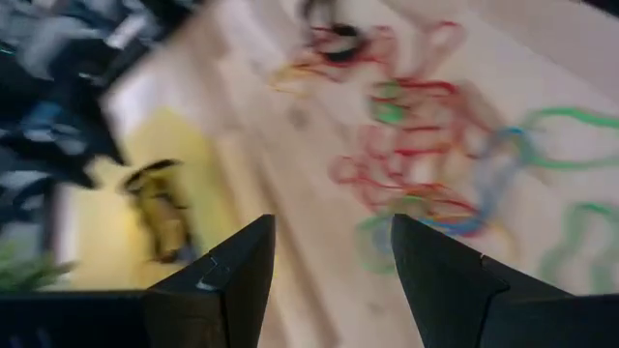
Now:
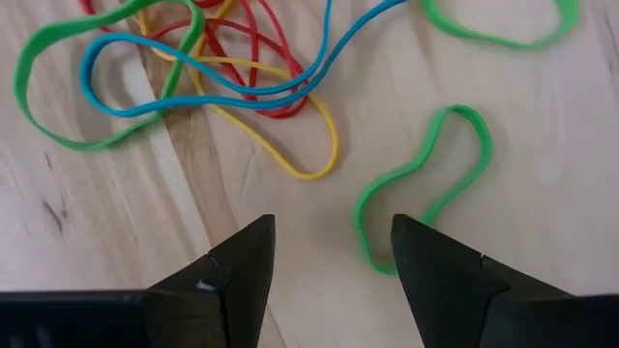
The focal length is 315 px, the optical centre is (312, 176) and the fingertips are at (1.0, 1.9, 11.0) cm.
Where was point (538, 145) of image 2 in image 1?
out of view
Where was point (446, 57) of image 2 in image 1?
[561, 181]
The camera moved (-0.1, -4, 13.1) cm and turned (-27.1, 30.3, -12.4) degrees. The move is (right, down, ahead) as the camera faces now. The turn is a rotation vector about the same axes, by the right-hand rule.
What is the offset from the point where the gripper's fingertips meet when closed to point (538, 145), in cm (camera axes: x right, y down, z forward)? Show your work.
Match in image 1: out of view, so can't triangulate
Depth by eye ≈ 12.5 cm
Right of the camera = (x - centre x) · depth / focal length = (538 - 312) · 12.5 / 315 = 9.0 cm
Down from the camera = (y - centre y) · depth / focal length = (145 - 176) · 12.5 / 315 = -1.2 cm
From the fingertips = (right, down, depth) - fingertips = (9.0, -1.2, 12.5) - (1.0, 1.9, 11.0) = (8.0, -3.1, 1.5) cm
Would the fingertips close on that exact spot? no
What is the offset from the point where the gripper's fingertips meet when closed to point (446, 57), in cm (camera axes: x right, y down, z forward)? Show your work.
Match in image 1: (561, 181)
Lens distortion: small
With the camera's turn undone = (561, 181) rotated by (27.1, -30.3, 12.4) degrees = (373, 67)
Parallax in x = 373 - 446 = -73 px
Pixels from centre = 373 - 312 = 61 px
Depth = (focal length · move right - pixels from centre · move ahead) / parallax = (315 · (-0.1) - 61 · 13.1) / (-73) = (-31.5 - 799.1) / (-73) = -830.6 / (-73) = 11.4 cm
Right of the camera = (x - centre x) · depth / focal length = (446 - 312) · 11.4 / 315 = 4.8 cm
Down from the camera = (y - centre y) · depth / focal length = (57 - 176) · 11.4 / 315 = -4.3 cm
From the fingertips = (right, down, depth) - fingertips = (4.8, -4.3, 11.4) - (1.0, 1.9, 11.0) = (3.8, -6.2, 0.4) cm
Would the fingertips close on that exact spot? no
